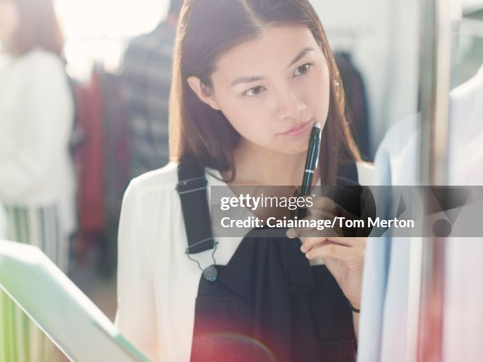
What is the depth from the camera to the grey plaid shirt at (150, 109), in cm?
219.8
